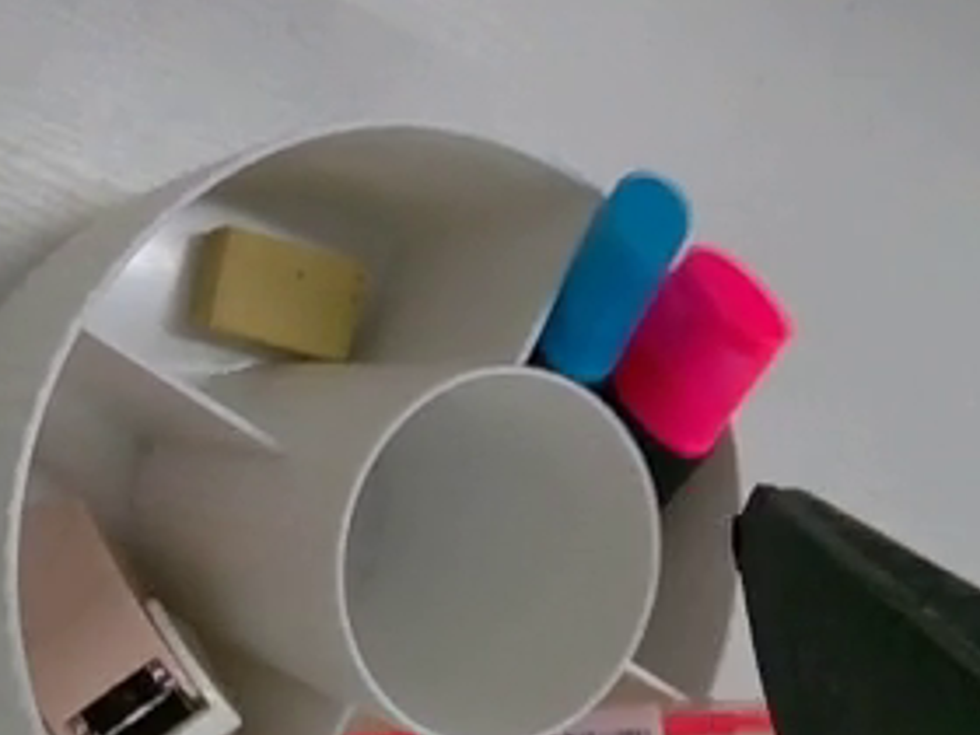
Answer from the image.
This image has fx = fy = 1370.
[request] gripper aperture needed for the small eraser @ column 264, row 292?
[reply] 2.2cm
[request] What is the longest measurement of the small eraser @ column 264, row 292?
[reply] 3.5cm
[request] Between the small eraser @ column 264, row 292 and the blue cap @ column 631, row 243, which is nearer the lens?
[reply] the blue cap
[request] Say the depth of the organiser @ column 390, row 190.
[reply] 27.4cm
